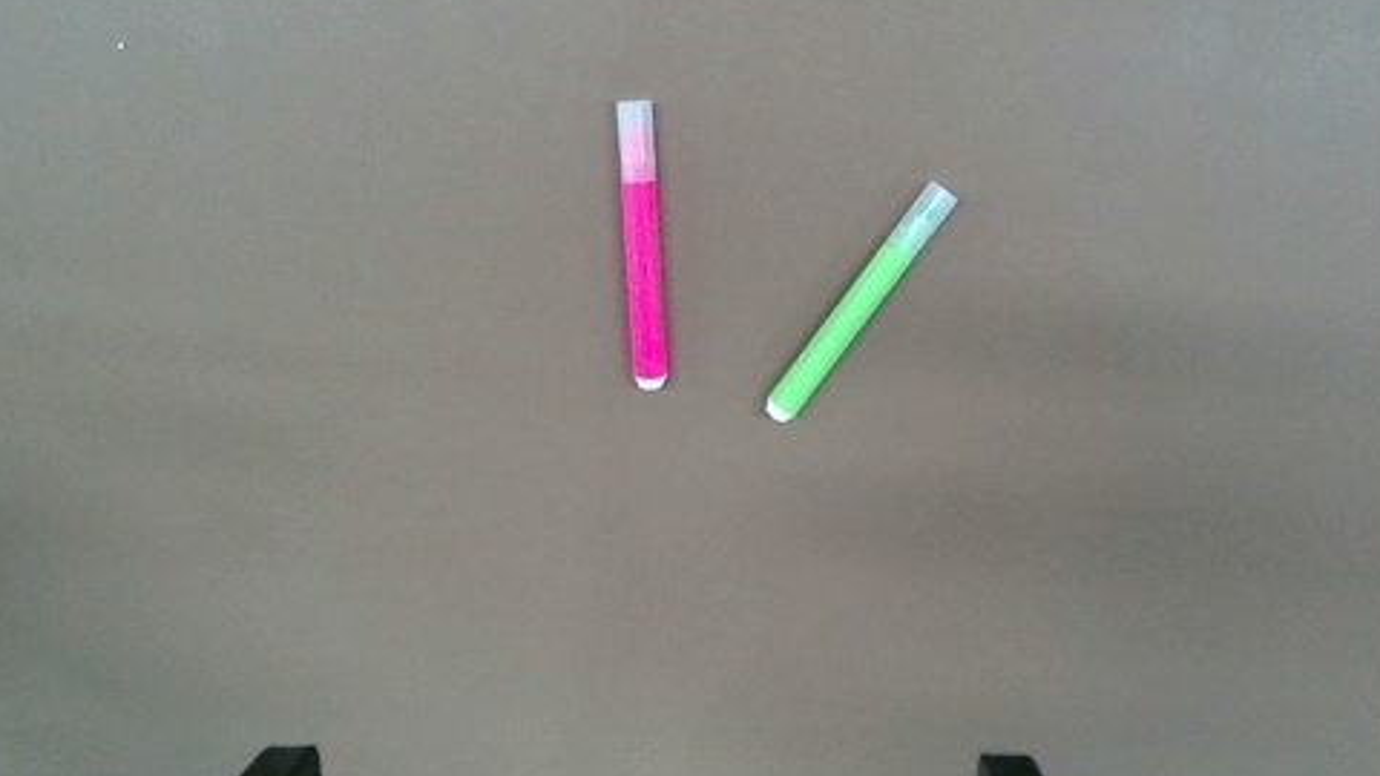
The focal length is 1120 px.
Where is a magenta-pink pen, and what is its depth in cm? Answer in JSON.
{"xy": [633, 113], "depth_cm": 49.5}
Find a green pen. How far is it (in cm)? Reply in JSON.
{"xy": [878, 280], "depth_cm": 51.4}
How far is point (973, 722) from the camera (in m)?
0.595
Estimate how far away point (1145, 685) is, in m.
0.591
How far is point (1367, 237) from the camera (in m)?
0.523
